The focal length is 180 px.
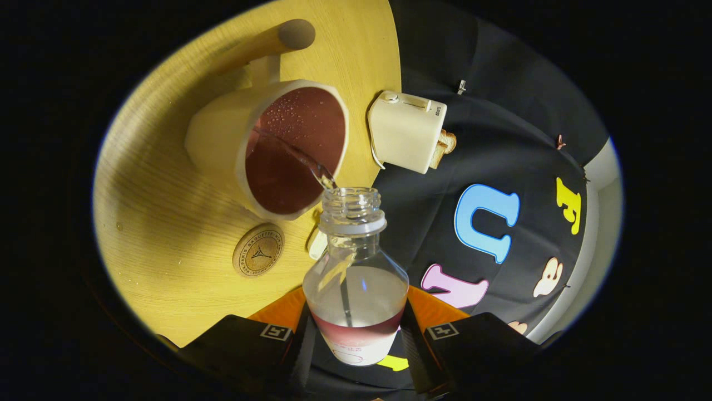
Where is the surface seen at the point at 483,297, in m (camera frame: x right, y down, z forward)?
(0.480, 0.404, 0.510)

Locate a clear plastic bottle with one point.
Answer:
(356, 278)

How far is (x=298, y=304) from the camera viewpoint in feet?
0.328

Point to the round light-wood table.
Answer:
[161,223]

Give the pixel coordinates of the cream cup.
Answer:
[267,147]

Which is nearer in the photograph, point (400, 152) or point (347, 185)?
point (400, 152)

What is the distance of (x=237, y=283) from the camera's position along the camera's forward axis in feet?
0.666

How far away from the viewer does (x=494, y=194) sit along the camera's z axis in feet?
1.961

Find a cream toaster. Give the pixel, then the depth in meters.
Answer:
[406, 132], 0.331 meters

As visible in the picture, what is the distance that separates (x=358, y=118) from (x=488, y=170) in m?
0.618

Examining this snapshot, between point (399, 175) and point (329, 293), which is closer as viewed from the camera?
point (329, 293)

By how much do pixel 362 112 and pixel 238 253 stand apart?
1.227 ft

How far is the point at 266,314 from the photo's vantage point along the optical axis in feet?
0.264

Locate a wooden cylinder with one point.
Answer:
(267,42)

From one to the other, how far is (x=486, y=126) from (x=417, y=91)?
1.391 ft

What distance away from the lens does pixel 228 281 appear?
0.606ft

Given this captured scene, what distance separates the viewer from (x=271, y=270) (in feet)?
0.924

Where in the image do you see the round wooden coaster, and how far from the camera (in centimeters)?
(258, 250), 22.2 centimeters

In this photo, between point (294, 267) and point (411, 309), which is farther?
point (294, 267)

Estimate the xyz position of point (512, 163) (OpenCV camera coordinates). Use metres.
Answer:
(0.708, -0.238, 0.606)

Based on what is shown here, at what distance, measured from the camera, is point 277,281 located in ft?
1.026

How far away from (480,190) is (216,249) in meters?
0.801

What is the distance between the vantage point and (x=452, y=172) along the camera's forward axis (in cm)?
64.9
